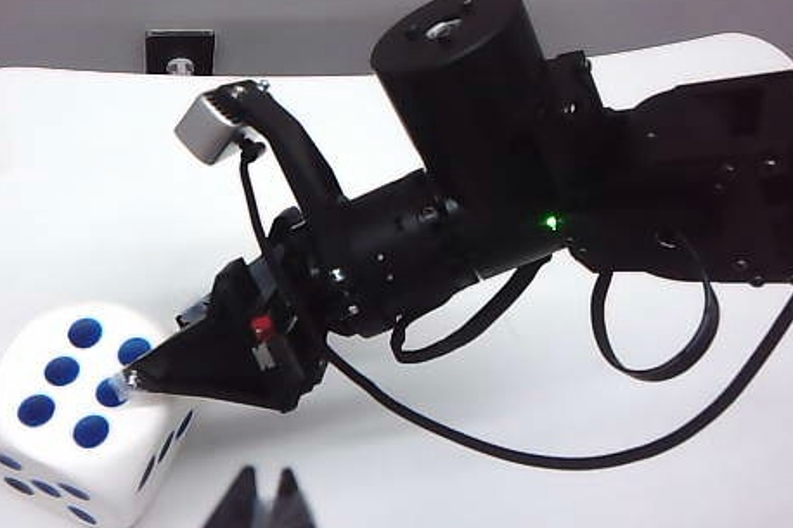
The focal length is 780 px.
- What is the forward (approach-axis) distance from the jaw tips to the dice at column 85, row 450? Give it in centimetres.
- 17.2 cm
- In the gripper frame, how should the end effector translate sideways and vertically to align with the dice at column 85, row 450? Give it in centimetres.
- 10.0 cm to the left and 18.2 cm down
